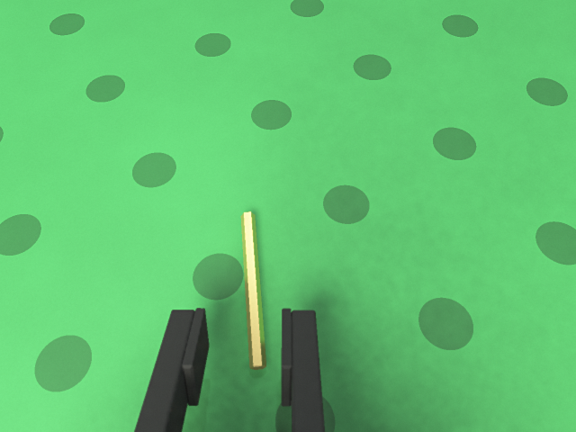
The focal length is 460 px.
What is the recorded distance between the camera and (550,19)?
20.6 cm

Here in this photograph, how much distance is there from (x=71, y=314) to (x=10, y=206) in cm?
5.0

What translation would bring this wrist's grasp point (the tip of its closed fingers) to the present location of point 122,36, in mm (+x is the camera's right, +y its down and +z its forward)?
(-63, -109, 87)

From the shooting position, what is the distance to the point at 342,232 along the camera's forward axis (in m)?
0.150

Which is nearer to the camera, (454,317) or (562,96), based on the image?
(454,317)

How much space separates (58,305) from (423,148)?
134 mm

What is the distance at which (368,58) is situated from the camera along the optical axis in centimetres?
19.4

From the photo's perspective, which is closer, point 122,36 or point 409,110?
point 409,110

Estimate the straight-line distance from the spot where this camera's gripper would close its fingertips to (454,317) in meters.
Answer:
0.063

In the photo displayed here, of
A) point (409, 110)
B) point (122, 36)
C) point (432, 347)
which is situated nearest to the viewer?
point (432, 347)

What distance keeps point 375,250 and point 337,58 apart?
0.092 meters

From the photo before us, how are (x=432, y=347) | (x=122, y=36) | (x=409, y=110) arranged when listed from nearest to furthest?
1. (x=432, y=347)
2. (x=409, y=110)
3. (x=122, y=36)

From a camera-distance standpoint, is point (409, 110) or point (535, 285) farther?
point (409, 110)

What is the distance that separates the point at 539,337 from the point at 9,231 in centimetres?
16.9

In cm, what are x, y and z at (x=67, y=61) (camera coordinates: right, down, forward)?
(-9.5, -6.6, 19.6)

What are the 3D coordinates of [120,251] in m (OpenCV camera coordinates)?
(-0.054, 0.012, 0.148)

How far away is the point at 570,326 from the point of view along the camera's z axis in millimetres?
133

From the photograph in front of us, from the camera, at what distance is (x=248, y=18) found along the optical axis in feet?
0.688

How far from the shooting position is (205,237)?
0.150 m

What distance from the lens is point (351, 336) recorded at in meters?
0.132

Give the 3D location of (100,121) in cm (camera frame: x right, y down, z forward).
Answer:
(-7.3, -3.7, 17.8)

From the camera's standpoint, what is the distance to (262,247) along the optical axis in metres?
0.148

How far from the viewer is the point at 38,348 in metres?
0.132

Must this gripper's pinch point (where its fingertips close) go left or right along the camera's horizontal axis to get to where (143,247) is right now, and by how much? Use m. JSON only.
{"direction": "left", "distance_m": 0.036}

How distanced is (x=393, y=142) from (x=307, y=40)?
0.067 meters
